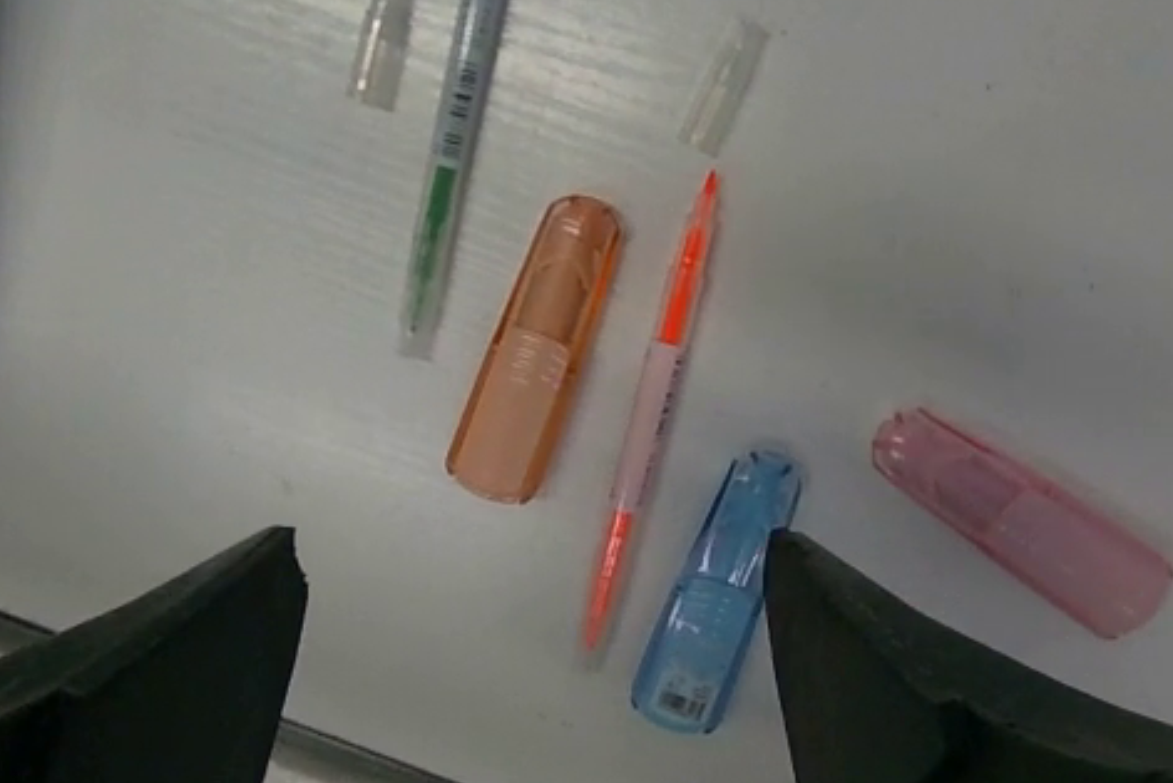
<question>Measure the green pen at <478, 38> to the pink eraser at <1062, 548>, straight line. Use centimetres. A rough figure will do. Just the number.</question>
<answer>20</answer>
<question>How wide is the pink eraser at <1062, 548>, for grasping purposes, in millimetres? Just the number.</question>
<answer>24</answer>
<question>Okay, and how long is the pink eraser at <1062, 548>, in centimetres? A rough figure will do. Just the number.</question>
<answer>8</answer>
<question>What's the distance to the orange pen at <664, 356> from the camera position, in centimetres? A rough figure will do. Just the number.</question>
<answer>26</answer>
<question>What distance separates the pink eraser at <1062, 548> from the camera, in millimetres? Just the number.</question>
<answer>251</answer>
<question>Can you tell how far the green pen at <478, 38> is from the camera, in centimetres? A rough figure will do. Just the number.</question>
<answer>25</answer>
